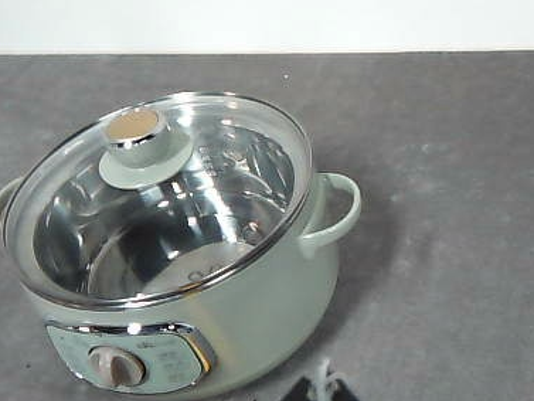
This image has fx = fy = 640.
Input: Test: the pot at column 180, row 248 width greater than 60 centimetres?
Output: no
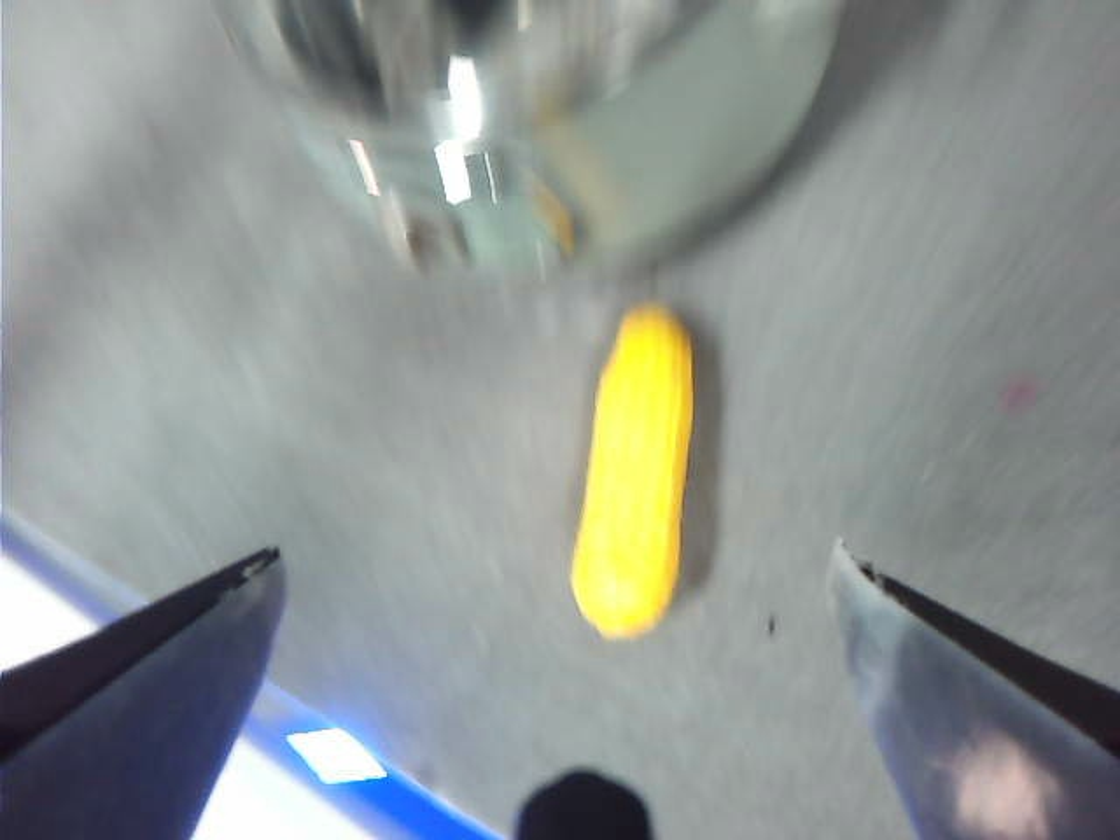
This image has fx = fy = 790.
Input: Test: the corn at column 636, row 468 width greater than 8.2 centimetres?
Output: no
